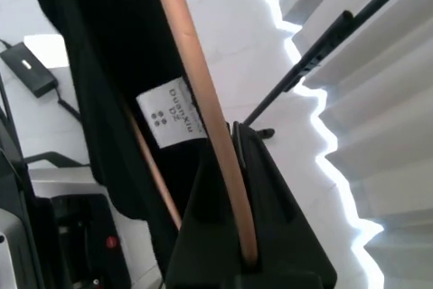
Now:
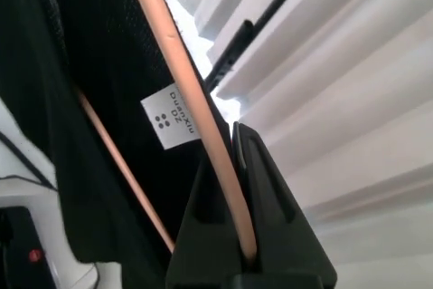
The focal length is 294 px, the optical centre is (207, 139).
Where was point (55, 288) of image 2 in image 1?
[128, 274]
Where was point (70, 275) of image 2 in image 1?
[141, 264]
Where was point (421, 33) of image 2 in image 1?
out of view
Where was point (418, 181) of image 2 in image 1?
out of view
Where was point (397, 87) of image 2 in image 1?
out of view
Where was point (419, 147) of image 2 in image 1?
out of view
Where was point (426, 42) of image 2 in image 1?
out of view
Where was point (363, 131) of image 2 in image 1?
out of view
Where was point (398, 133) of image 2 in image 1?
out of view
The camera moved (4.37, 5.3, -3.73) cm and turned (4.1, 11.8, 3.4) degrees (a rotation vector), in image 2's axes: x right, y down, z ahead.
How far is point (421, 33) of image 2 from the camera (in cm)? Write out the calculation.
In image 1: out of view, so can't triangulate
Depth ≈ 75.0 cm
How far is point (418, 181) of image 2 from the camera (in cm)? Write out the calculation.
In image 1: out of view, so can't triangulate
Depth ≈ 80.8 cm
